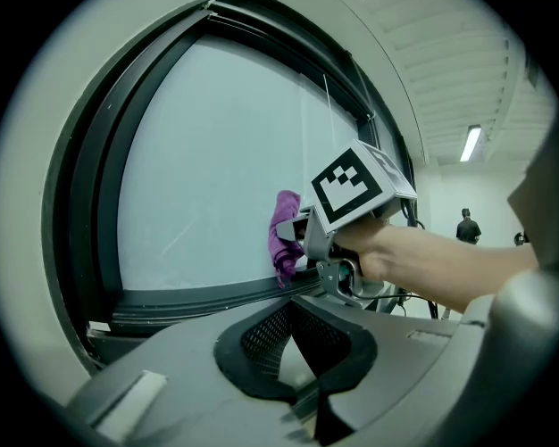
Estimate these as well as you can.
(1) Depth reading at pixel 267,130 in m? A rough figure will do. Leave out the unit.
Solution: 0.29
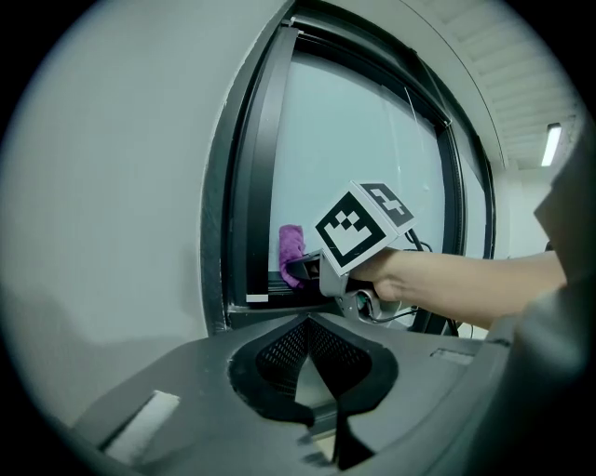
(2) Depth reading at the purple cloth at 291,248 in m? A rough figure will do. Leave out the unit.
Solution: 0.25
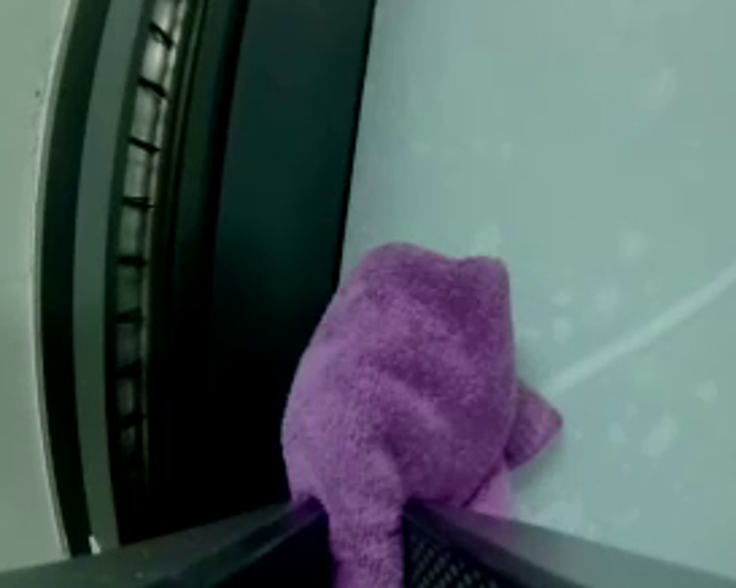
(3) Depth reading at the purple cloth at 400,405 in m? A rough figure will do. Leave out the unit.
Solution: 0.10
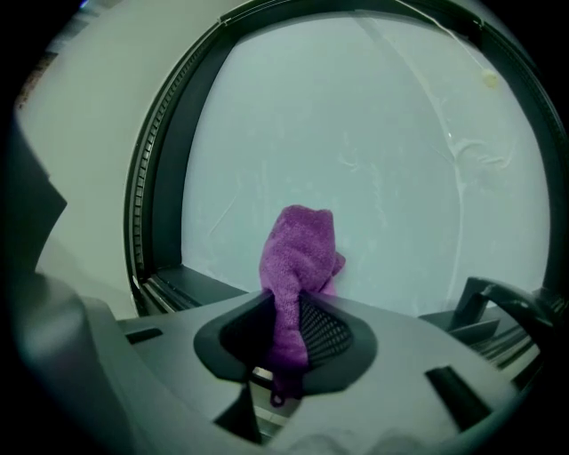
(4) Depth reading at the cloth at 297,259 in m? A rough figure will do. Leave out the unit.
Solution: 0.10
